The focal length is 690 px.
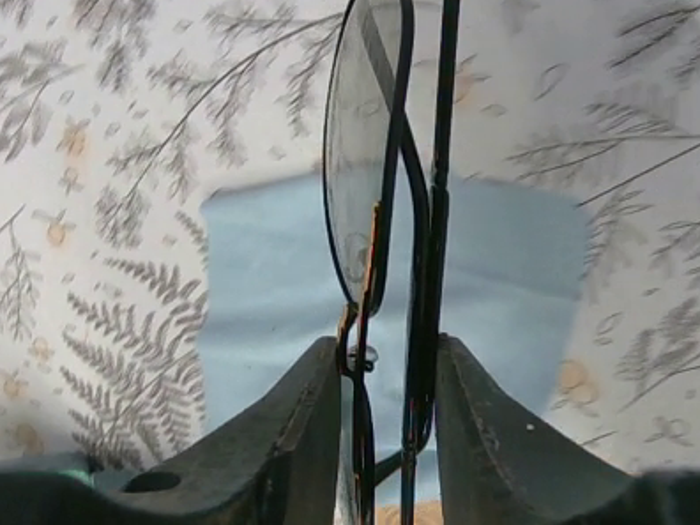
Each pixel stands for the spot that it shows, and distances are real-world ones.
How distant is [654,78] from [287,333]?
150 mm

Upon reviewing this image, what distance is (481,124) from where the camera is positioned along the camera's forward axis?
0.209 meters

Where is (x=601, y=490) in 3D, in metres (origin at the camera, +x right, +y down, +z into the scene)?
(0.025, 0.023, 0.067)

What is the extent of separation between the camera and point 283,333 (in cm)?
25.8

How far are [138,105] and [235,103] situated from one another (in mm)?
42

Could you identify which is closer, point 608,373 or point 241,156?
point 608,373

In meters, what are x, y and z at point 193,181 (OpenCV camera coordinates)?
(-0.057, -0.030, 0.257)

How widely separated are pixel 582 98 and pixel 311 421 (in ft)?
0.459

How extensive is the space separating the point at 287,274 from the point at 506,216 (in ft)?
0.271

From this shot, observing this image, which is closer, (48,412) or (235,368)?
(235,368)

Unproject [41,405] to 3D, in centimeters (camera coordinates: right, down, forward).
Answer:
(-14.1, 6.6, 32.5)

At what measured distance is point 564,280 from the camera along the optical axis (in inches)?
8.29

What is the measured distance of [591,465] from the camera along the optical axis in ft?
0.255

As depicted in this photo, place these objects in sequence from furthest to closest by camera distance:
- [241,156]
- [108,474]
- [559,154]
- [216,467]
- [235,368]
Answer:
[108,474]
[235,368]
[241,156]
[559,154]
[216,467]

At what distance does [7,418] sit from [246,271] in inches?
6.46

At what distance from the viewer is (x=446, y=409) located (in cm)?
11.5

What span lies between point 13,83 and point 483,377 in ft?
0.794

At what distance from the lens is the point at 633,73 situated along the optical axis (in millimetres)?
188

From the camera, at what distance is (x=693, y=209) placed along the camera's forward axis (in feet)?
0.627

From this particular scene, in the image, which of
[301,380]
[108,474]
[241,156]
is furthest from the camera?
[108,474]

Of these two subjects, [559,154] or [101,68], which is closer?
[559,154]

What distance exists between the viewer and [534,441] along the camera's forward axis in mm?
86

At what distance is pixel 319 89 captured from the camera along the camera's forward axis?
22.7cm
